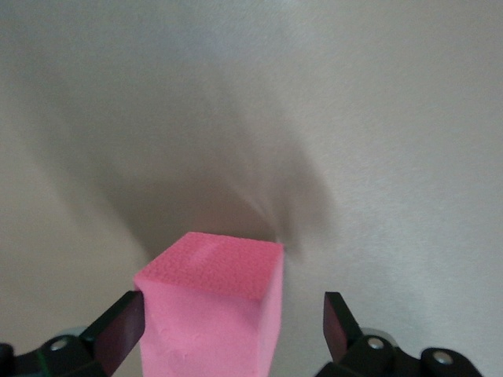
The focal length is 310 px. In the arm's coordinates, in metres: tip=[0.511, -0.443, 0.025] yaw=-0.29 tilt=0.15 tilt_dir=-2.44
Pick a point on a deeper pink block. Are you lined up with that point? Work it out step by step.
Deeper pink block: pixel (212, 306)
Where the gripper would land: (234, 306)
Error right in the image ≈ -0.005 m
Error up in the image ≈ 0.017 m
Image right, in the arm's axes = (cos(yaw), sin(yaw)) = (cos(-0.29), sin(-0.29)) = (0.958, -0.286)
Image up, in the arm's axes = (-sin(yaw), cos(yaw)) = (0.286, 0.958)
Move = error right × image right + error up × image up = -0.005 × (0.958, -0.286) + 0.017 × (0.286, 0.958) = (0.000, 0.018) m
New position = tip + move = (0.511, -0.443) + (0.000, 0.018) = (0.511, -0.425) m
Distance to move = √(0.000² + 0.018²) = 0.018 m
Lined up (within 0.02 m)? 0.018 < 0.02, so yes
